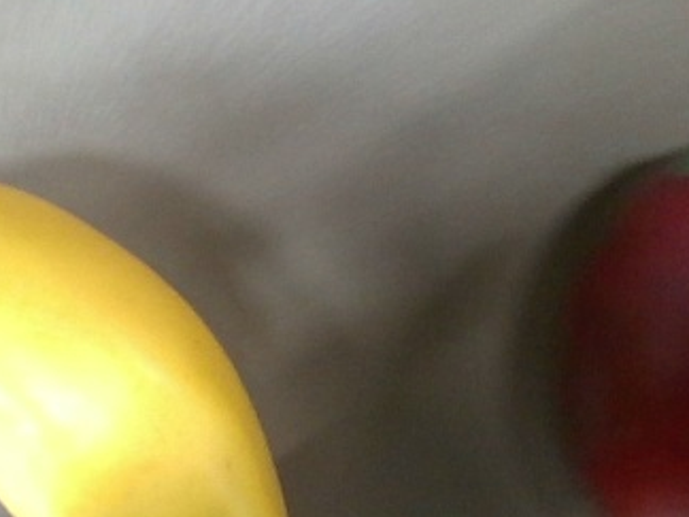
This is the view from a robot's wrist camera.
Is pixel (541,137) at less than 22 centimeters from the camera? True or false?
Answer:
True.
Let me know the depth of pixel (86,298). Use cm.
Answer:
11.4 centimeters.
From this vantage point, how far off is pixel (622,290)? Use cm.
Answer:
13.1 centimeters.
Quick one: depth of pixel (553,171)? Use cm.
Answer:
16.4 centimeters.
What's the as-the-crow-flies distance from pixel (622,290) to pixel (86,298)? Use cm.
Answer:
8.1 centimeters.
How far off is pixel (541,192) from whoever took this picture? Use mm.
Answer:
165 millimeters.
